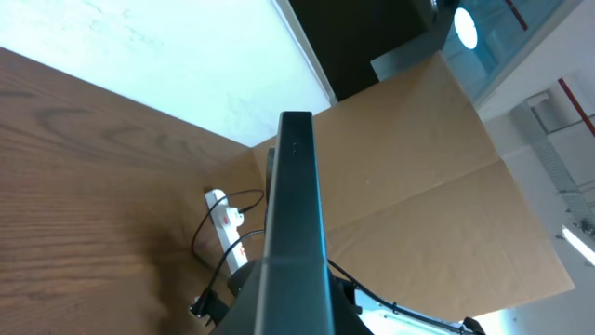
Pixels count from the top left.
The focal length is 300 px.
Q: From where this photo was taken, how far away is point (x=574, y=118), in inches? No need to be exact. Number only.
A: 115
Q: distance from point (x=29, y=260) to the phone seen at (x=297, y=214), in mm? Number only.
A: 412
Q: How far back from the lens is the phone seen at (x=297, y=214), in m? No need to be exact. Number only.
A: 0.08
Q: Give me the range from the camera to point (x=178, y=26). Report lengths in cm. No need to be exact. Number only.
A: 50
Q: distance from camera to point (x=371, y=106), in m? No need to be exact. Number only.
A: 1.08
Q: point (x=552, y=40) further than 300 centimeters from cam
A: no
